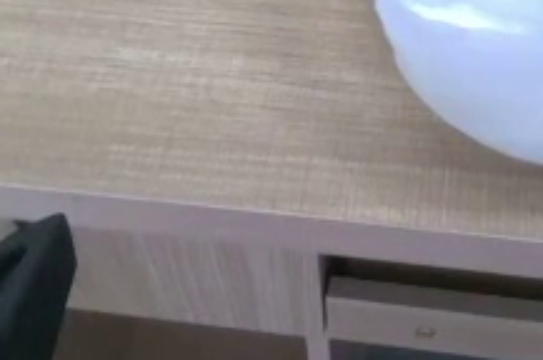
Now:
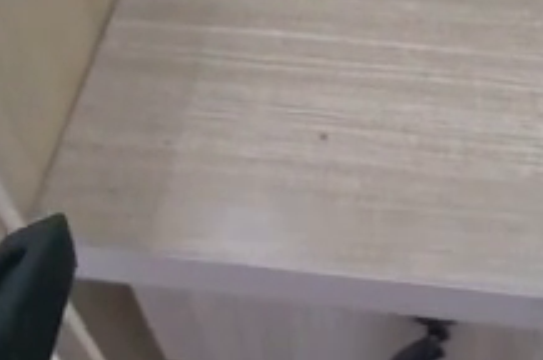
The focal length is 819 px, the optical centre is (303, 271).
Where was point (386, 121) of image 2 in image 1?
out of view
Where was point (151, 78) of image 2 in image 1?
out of view
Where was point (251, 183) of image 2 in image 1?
out of view
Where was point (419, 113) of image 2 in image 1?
[17, 39]
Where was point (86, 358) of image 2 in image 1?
out of view
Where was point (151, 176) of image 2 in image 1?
out of view
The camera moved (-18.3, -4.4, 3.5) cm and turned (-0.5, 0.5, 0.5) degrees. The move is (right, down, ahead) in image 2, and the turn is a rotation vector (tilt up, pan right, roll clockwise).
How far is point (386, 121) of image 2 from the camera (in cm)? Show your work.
In image 1: out of view, so can't triangulate
Depth by eye ≈ 33.6 cm
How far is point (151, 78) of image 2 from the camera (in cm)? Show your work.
In image 1: out of view, so can't triangulate
Depth by eye ≈ 35.2 cm
